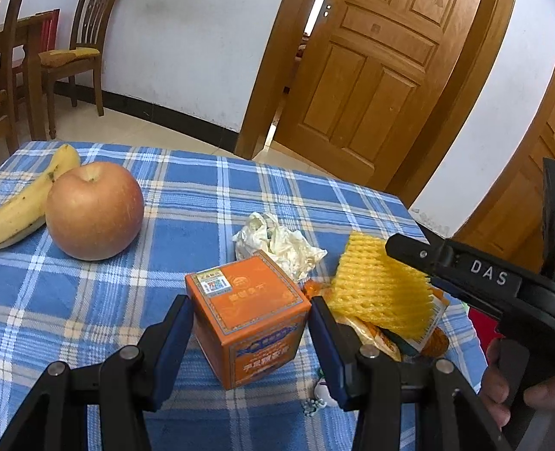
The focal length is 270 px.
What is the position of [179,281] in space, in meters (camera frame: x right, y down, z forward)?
(-0.069, 0.039, 0.175)

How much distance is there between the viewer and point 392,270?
7.10 inches

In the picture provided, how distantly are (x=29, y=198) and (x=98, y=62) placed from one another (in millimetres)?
1561

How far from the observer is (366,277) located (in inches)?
6.76

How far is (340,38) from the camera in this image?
117.3 centimetres

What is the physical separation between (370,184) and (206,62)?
1.16 metres

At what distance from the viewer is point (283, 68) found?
1151mm

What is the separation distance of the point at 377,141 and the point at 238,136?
78.5 centimetres

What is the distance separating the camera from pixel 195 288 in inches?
4.38

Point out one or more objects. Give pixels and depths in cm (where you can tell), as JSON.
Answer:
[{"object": "foam net", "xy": [385, 289]}, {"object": "crumpled white paper", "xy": [278, 241], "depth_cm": 18.4}, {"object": "whole apple", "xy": [95, 211], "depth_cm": 12.9}, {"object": "orange box", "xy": [252, 314], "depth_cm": 10.3}, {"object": "banana", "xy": [20, 207]}, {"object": "blue checked worktop", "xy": [20, 314]}]

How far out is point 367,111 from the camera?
134.0 centimetres

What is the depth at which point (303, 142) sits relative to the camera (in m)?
1.60

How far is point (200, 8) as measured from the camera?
944 millimetres

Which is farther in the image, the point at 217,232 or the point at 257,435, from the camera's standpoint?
the point at 217,232

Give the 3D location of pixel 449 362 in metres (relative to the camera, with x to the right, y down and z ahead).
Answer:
(0.058, 0.043, 0.064)

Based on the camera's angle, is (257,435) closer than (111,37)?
Yes

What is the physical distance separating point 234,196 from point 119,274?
0.14 m
